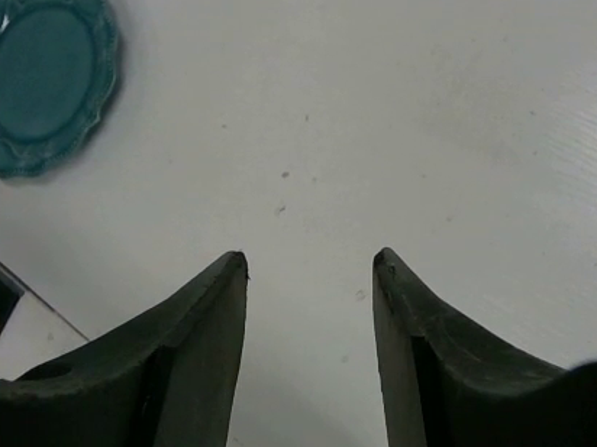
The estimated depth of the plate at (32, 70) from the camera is 54.3 centimeters.
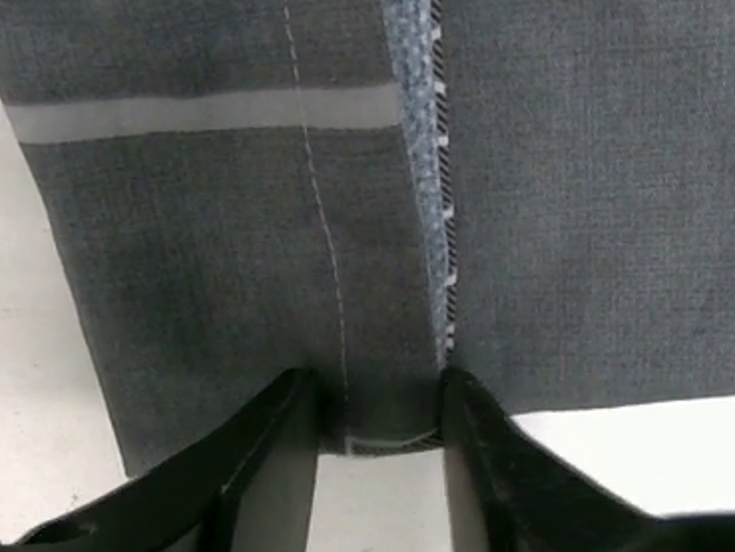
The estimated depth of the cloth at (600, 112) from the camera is 12.9 centimeters.
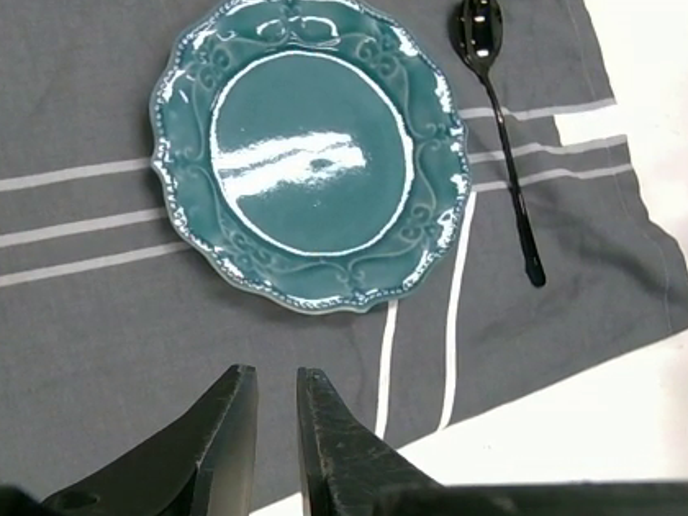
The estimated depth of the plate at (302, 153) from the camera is 40.3 centimeters.
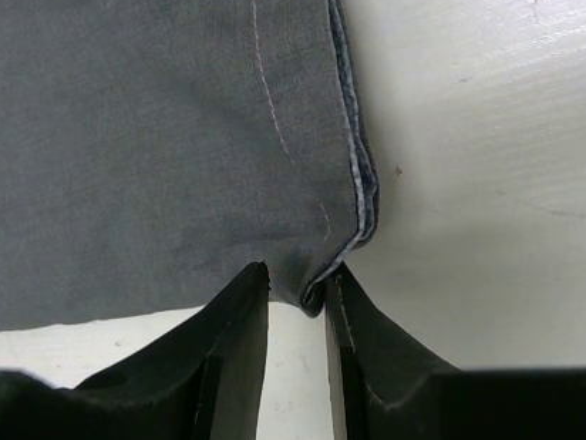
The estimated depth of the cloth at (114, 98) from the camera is 19.4 centimeters.
